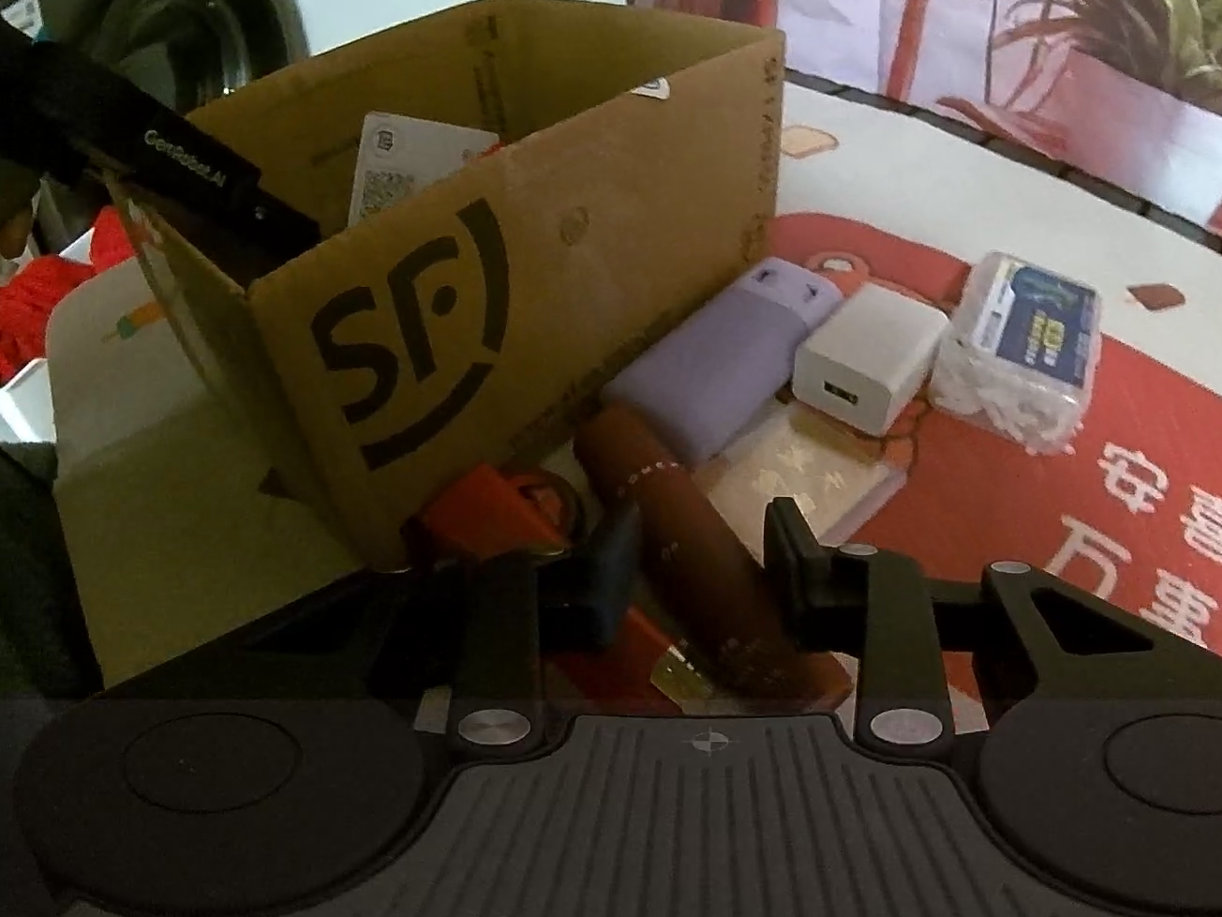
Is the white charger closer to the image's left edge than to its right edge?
no
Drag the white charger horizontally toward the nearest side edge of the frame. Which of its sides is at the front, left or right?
right
